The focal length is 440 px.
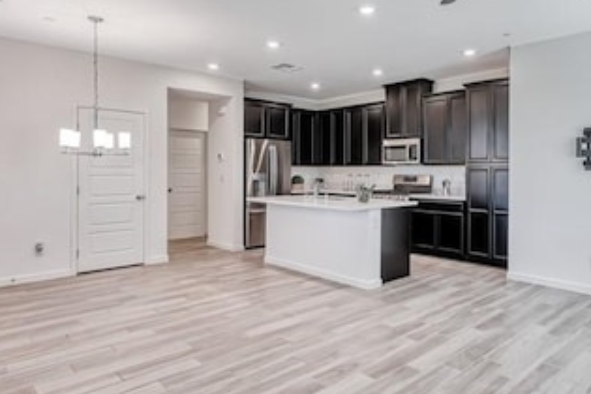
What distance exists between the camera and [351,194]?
819cm

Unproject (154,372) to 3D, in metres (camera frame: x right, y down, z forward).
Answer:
(-0.87, 1.12, 3.04)

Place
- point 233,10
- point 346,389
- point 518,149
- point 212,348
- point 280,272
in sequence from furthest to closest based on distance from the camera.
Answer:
point 280,272 > point 518,149 > point 233,10 > point 212,348 > point 346,389

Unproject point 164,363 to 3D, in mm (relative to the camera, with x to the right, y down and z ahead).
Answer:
(-846, 1113, 3179)

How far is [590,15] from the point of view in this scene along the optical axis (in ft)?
12.3

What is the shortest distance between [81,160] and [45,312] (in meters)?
2.13

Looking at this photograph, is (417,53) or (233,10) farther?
(417,53)

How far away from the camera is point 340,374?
2.85m

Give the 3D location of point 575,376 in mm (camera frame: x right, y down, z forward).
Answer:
(1802, 1142, 2651)

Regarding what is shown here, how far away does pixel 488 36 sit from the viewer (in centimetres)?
449

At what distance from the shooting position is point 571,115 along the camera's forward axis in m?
4.34

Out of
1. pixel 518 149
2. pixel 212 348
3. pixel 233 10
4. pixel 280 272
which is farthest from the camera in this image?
pixel 280 272

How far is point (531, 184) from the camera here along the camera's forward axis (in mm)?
4720

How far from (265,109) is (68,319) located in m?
4.69

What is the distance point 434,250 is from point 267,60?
3688 millimetres

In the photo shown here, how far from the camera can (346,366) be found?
2.95 meters

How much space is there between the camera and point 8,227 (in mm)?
5466

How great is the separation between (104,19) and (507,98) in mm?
4843

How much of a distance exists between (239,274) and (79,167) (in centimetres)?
238

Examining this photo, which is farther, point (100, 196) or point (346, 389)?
point (100, 196)

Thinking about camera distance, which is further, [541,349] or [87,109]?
[87,109]

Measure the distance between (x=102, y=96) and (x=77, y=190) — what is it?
1.22m

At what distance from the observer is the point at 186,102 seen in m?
8.52
